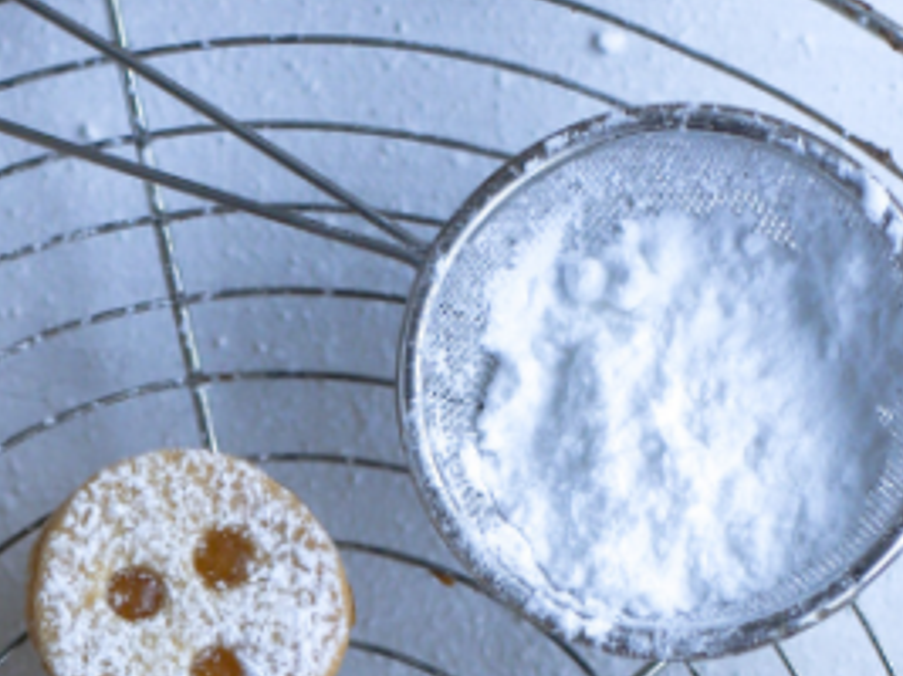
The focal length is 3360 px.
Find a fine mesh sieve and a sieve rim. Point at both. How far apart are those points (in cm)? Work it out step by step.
Fine mesh sieve: at (583, 214), depth ≈ 45.0 cm
Sieve rim: at (870, 218), depth ≈ 44.6 cm
Difference across the image ≈ 3.7 cm
Depth difference = 45.0 - 44.6 = 0.4 cm
Straight-line distance = √(difference across the image² + depth difference²) = √(3.7² + 0.4²) = 3.7 cm
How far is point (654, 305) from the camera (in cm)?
45.0
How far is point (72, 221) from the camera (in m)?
0.483
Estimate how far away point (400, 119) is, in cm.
48.3
